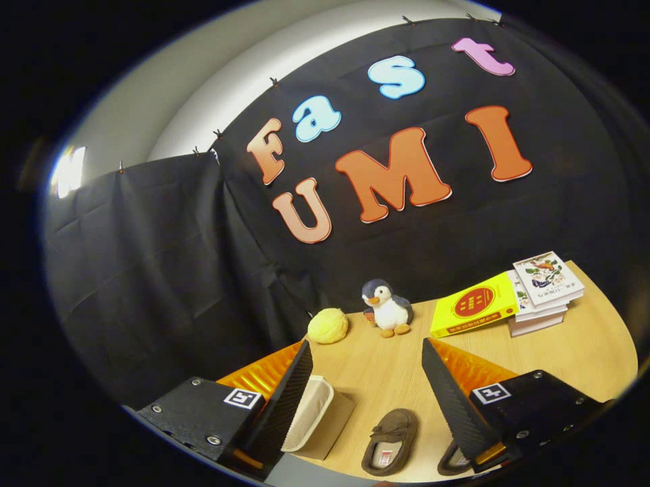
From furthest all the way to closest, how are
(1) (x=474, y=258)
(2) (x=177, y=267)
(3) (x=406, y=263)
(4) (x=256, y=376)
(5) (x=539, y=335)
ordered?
(2) (x=177, y=267), (3) (x=406, y=263), (1) (x=474, y=258), (5) (x=539, y=335), (4) (x=256, y=376)

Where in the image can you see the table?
(573, 351)

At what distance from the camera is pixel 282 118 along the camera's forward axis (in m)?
0.879

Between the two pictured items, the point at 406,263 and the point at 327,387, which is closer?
the point at 327,387

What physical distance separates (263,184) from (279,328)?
0.888 m

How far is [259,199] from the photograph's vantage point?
116.5 cm

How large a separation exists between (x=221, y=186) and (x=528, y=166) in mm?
1565

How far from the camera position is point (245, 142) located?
3.589ft

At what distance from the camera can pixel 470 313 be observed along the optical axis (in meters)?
0.475

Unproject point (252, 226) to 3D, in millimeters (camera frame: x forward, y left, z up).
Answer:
(1303, 446, 121)

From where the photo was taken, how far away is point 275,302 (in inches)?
47.13

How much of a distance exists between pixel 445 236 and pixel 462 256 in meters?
0.101

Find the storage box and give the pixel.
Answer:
[319,422]

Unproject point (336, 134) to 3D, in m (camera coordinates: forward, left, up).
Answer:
(0.757, -0.028, 0.476)

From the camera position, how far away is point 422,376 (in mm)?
423

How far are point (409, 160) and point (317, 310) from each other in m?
1.020

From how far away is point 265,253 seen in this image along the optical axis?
129.4cm

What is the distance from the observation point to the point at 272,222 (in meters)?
1.172

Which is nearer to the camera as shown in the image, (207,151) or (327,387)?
(327,387)
